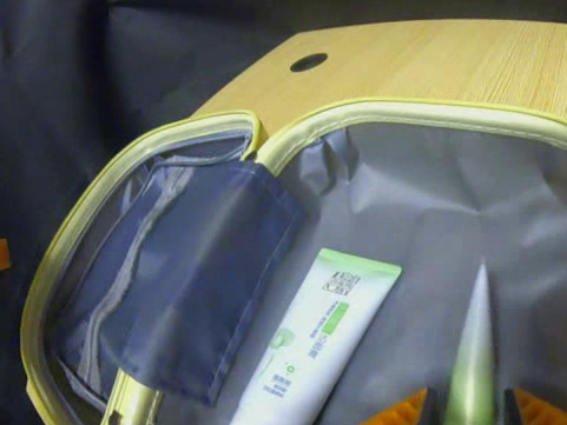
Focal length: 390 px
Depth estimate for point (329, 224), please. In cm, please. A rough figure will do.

roughly 26 centimeters

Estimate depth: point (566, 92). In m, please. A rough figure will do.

roughly 0.28 meters

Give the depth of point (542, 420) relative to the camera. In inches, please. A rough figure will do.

roughly 3 inches

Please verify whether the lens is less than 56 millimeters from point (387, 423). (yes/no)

no

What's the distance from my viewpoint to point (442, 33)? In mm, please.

roughly 482 millimeters

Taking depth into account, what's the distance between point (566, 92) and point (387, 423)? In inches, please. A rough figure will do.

roughly 14 inches

